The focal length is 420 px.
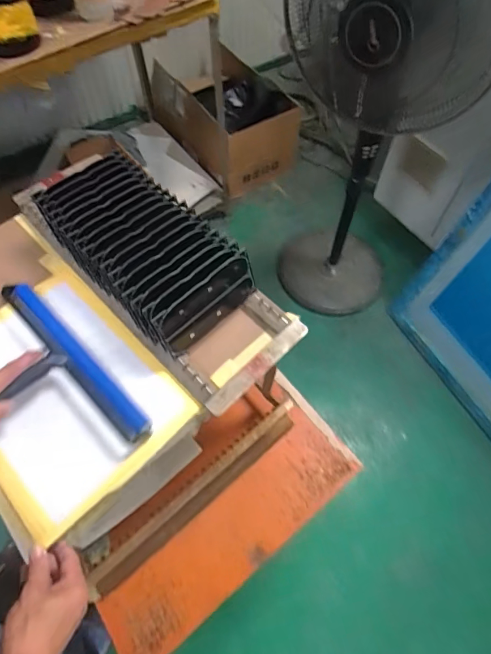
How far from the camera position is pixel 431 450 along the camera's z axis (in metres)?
1.362

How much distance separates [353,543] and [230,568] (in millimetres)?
598

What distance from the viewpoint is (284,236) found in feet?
5.562

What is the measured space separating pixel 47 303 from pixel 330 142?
1766 millimetres

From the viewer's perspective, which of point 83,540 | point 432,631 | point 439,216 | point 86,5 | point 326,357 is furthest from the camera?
point 326,357

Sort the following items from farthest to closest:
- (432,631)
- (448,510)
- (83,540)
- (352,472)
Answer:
(448,510) > (432,631) > (352,472) > (83,540)

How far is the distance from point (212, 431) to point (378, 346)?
91.3 cm

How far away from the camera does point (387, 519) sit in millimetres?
1219

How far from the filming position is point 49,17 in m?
0.961

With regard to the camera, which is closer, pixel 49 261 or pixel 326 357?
pixel 49 261

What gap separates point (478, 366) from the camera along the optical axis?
1.309 m

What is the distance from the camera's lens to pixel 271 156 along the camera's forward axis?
1.779 metres

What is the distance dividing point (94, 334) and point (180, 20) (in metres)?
0.847

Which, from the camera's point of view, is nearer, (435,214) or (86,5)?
(86,5)

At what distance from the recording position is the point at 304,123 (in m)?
2.038

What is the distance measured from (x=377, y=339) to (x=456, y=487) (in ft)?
1.679

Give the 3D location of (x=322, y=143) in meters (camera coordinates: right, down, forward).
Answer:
(0.373, -0.895, 2.005)

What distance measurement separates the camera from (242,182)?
186.7 cm

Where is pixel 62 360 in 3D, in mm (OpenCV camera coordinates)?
(-247, 43, 572)

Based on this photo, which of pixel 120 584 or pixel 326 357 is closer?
pixel 120 584

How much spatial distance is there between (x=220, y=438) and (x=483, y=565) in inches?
36.31

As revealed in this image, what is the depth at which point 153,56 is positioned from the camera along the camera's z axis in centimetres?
172.9

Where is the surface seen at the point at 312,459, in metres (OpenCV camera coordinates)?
(0.120, 0.236, 0.785)
